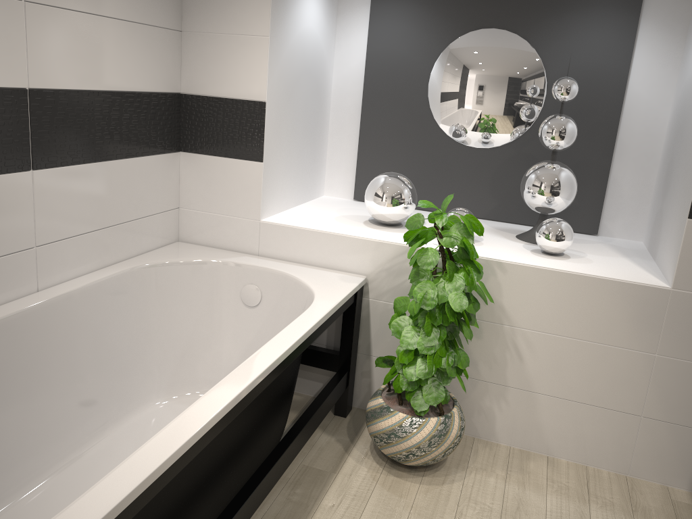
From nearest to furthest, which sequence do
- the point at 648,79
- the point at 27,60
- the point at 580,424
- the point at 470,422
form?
the point at 27,60, the point at 580,424, the point at 470,422, the point at 648,79

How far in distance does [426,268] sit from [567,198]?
96cm

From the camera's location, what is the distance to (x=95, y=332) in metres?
2.39

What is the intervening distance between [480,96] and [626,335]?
4.66 feet

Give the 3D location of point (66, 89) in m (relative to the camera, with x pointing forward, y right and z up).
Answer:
(2.20, -1.03, 0.55)

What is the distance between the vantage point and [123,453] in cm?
235

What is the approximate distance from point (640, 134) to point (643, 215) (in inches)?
16.2

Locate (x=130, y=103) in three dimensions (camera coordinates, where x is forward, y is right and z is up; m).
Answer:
(2.54, -0.91, 0.58)

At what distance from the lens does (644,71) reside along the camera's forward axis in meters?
2.95

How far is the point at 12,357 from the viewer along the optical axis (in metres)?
2.02

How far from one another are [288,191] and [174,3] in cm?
104

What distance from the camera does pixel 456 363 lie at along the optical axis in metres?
2.35

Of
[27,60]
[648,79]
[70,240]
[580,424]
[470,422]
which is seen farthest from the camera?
[648,79]

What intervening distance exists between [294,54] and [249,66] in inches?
12.4

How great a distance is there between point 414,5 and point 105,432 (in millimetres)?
2569

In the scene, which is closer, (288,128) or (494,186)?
(288,128)

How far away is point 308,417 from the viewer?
2338mm

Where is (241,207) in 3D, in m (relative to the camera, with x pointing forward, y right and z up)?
(2.88, -0.50, 0.16)

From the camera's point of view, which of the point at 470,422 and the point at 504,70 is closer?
the point at 470,422

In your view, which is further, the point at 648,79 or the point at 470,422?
the point at 648,79

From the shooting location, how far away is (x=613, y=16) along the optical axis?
292 cm

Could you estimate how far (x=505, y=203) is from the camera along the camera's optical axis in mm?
3278

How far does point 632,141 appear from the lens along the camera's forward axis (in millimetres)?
3035
